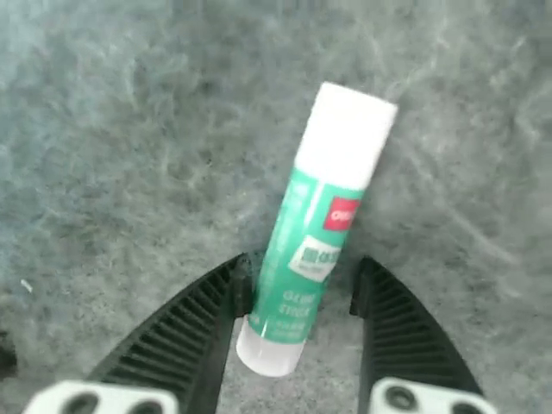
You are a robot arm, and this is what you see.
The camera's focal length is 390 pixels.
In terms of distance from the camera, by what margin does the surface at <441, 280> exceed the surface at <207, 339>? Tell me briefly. by 4.1 centimeters
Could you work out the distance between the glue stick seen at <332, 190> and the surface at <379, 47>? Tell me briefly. Around 4.5 centimeters.
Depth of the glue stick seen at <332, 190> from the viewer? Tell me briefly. Around 11.4 centimeters.
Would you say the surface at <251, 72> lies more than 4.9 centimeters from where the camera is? Yes
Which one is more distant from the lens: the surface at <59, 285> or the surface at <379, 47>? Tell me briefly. The surface at <59, 285>.
